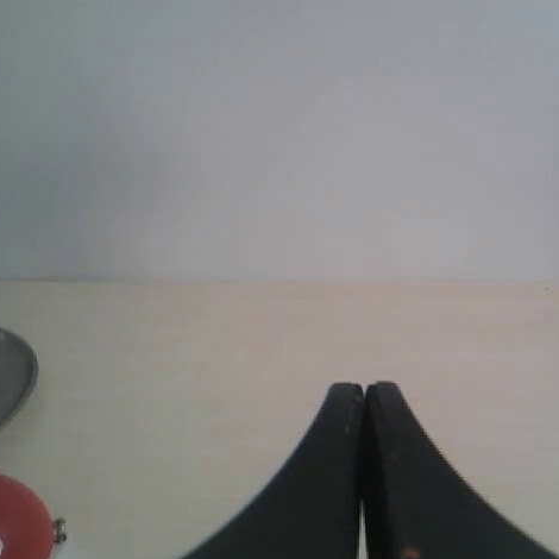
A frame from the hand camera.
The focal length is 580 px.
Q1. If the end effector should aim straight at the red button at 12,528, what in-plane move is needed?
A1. left by 112 mm, down by 72 mm

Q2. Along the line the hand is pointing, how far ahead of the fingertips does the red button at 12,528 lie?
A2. ~47 mm

